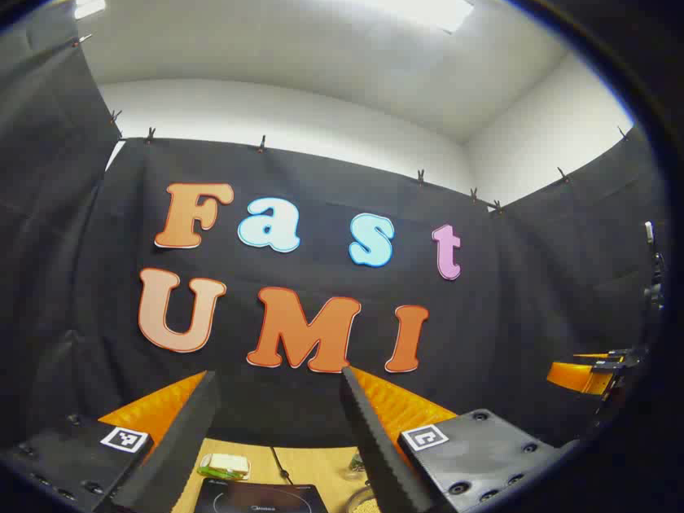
Which one's further back, the spot at pixel 243,449 or the spot at pixel 225,94? Answer: spot at pixel 225,94
Estimate the camera's range to the spot at pixel 284,104. I need it in metres. Just the number. Answer: 2.58
What's the camera's distance to the spot at pixel 256,95? I need it in metres. Just the number. Answer: 2.52
Please identify which of the spot at pixel 481,287 and the spot at pixel 444,174 is nearest the camera. Answer: spot at pixel 481,287
